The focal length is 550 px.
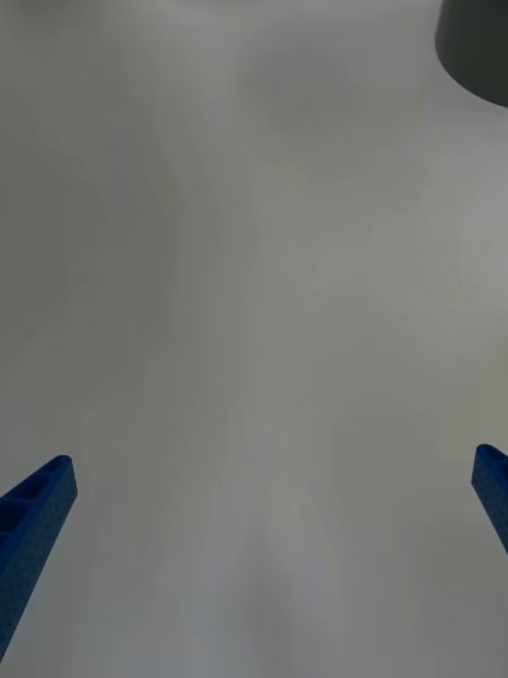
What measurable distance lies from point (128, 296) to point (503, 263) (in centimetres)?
28.7

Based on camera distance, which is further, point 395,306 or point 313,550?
point 395,306

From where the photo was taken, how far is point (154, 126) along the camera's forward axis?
0.439 metres

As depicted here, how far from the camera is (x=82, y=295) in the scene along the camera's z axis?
37.4 centimetres

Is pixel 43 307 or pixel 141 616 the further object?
pixel 43 307

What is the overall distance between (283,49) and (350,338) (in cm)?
29.2

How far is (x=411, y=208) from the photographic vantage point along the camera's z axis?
431 mm

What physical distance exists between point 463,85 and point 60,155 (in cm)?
36.7

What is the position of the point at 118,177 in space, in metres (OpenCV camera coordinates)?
(-0.104, -0.124, 0.415)

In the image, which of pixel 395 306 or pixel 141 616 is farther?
pixel 395 306

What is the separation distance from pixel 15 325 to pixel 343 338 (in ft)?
0.720

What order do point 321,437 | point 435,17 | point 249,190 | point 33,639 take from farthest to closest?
point 435,17, point 249,190, point 321,437, point 33,639

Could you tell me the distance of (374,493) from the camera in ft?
1.128

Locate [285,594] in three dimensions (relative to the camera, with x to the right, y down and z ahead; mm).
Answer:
(18, 146, 317)

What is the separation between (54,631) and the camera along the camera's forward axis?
29.6 centimetres

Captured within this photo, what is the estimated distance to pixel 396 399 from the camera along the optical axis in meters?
0.370

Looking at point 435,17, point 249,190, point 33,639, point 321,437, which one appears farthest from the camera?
point 435,17

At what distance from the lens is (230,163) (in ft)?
1.419

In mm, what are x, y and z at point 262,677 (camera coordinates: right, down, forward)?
(5, 181, 299)

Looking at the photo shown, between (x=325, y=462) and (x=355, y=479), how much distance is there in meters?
0.021

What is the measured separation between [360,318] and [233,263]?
101 mm

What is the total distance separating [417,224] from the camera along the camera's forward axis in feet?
1.395

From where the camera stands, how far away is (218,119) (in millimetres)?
450
